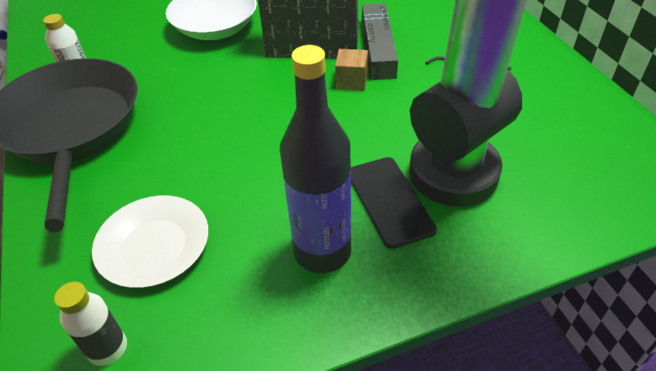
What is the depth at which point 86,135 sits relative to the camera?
2.945 feet

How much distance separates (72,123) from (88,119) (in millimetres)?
26

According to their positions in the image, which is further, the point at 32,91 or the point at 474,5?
the point at 32,91

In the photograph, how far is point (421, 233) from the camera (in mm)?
735

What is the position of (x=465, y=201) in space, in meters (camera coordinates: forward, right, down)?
(0.761, 0.187, 0.022)

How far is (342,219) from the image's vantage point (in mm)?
647

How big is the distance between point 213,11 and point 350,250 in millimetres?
662

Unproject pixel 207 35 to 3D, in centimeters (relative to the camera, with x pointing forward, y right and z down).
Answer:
(102.6, -22.1, -27.7)

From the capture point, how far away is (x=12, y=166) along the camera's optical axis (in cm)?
86.1

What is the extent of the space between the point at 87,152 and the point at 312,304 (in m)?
0.440

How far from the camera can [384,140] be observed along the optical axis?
87.1cm

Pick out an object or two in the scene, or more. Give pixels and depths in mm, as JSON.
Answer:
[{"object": "plate", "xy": [150, 241], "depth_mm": 747}, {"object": "bowl", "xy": [210, 17], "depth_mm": 1130}]

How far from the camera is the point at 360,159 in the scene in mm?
844

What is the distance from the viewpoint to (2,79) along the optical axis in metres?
1.807

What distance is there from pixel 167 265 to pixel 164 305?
0.057 m

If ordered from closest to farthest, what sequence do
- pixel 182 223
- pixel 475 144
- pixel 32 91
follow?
pixel 475 144
pixel 182 223
pixel 32 91

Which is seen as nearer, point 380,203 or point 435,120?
point 435,120

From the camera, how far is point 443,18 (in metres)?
1.105
